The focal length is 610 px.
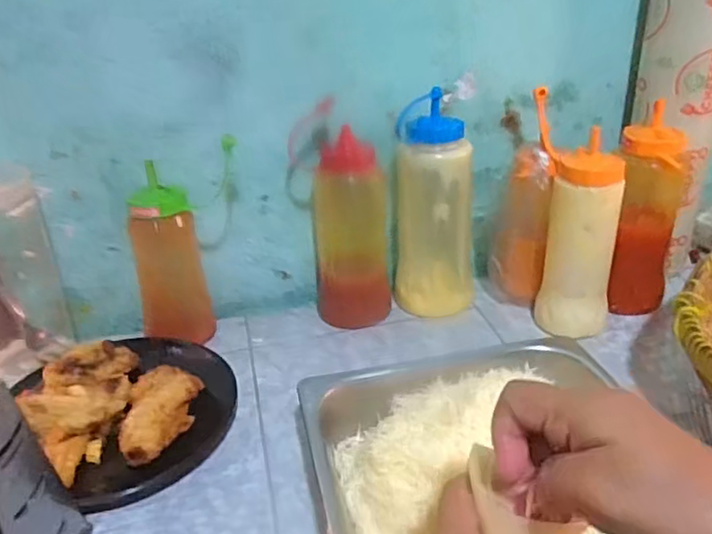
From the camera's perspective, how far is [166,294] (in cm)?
65.7

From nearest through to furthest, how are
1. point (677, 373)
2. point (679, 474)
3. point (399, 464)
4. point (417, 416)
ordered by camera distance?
point (679, 474) → point (399, 464) → point (417, 416) → point (677, 373)

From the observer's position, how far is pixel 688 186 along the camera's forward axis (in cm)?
70.5

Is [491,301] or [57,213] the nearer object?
[57,213]

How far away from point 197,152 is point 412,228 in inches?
9.71

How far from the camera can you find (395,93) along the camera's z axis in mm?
665

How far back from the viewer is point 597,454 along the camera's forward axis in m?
0.23

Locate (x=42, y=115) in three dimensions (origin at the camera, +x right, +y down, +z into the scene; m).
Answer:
(-0.308, -0.149, 0.598)

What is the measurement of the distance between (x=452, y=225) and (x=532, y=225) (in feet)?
0.30

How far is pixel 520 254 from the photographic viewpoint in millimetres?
694

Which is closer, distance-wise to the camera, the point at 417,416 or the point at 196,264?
the point at 417,416

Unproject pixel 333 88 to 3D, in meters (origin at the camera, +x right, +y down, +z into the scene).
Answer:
(-0.024, -0.187, 0.639)

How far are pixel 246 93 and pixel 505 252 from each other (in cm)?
33.7

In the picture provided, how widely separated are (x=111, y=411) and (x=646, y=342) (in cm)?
53.7

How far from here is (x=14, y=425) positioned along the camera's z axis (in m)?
0.39

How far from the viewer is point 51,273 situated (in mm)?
653

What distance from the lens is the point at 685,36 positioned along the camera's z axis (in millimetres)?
634

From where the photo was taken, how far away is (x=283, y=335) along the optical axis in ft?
2.27

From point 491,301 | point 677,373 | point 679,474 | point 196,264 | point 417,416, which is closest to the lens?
point 679,474

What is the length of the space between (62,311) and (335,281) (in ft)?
0.99

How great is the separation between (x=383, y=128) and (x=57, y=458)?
450 mm

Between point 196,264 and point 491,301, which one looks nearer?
point 196,264

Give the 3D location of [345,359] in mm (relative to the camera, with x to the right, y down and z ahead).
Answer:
(-11, 98, 646)
